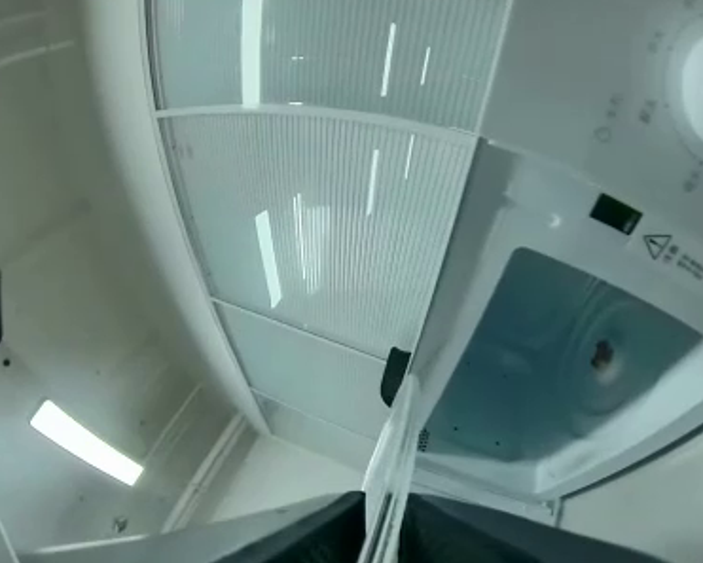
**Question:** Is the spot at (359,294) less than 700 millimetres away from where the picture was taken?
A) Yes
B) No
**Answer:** B

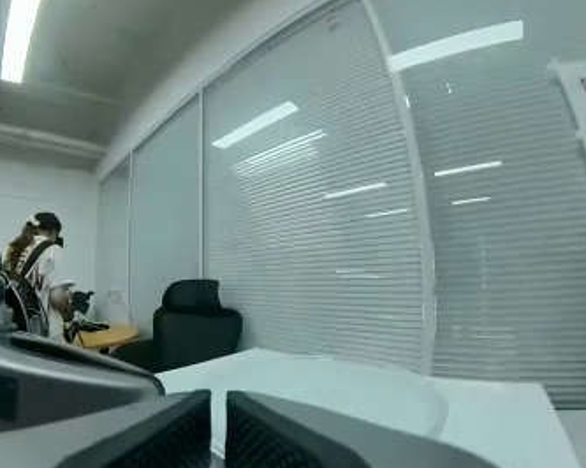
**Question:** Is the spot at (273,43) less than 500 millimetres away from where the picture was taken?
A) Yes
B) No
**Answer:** B

